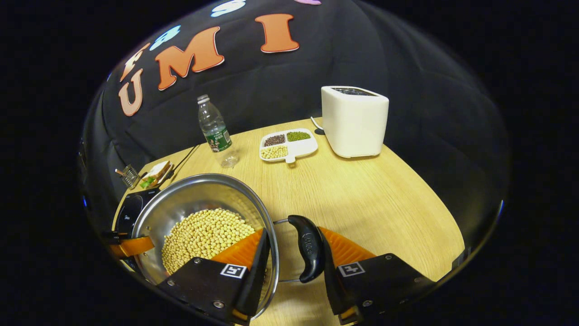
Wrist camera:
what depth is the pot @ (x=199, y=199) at 22.6 cm.
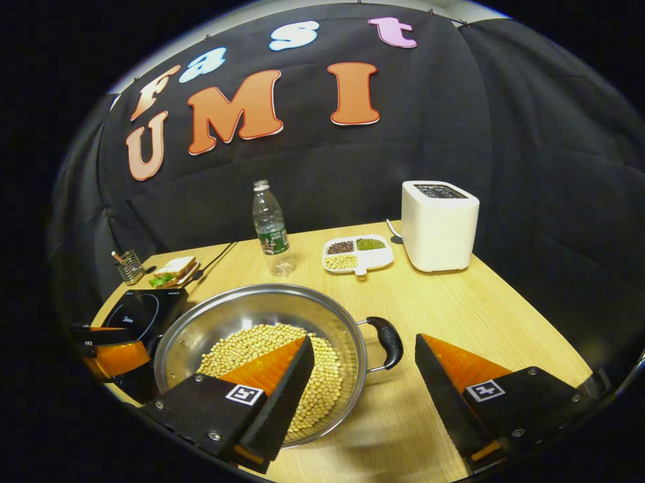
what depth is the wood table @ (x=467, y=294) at 31.1 cm.
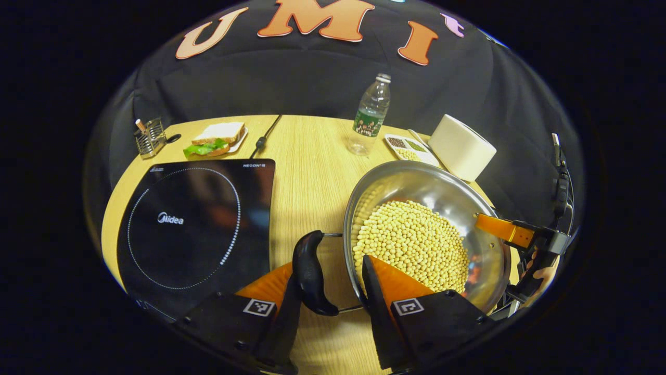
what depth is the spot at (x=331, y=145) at 39.1 cm.
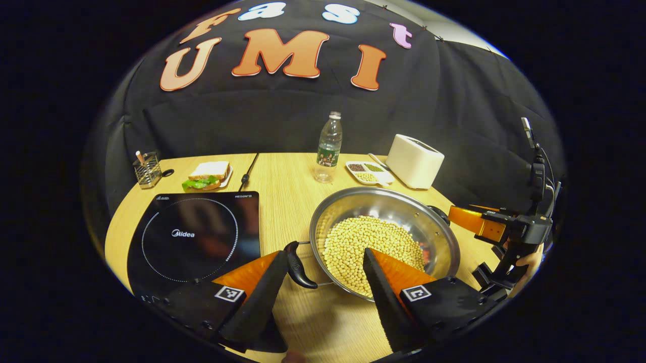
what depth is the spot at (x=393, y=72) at 53.6 cm.
